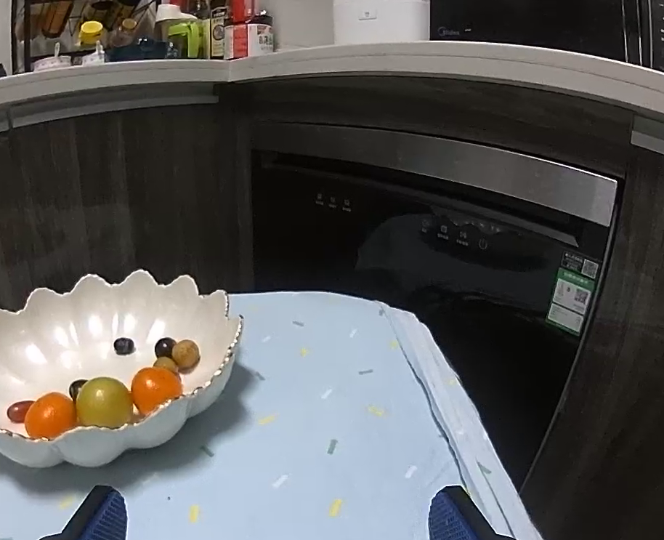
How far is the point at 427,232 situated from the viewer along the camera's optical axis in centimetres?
56.3

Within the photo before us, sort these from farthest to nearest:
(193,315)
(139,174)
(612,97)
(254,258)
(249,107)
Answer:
(254,258), (249,107), (139,174), (193,315), (612,97)

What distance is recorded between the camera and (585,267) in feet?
1.38

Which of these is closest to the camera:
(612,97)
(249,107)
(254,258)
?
(612,97)

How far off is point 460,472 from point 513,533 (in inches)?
2.64

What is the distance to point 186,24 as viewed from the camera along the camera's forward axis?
84.5 centimetres

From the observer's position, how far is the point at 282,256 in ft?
2.57

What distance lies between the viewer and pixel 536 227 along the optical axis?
0.46m

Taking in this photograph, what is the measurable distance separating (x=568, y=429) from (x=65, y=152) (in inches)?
30.59

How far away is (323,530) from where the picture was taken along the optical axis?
24.9 centimetres

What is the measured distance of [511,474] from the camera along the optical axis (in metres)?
0.53

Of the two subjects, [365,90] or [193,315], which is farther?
[365,90]

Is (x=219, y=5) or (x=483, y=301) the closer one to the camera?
(x=483, y=301)

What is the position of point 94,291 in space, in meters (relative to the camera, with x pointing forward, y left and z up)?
(0.458, 0.268, -0.015)

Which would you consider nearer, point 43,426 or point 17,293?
point 43,426

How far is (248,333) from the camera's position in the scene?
0.49m

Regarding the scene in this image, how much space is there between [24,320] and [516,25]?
2.493 feet

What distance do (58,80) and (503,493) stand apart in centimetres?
71.1

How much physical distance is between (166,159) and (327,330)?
16.64 inches

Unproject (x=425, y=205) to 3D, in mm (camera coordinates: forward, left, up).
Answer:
(555, -117, 84)

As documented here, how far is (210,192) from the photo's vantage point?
0.79 metres

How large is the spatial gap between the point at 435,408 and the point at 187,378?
8.93 inches

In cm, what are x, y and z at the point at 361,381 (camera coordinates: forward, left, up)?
(41.0, -2.8, -10.4)
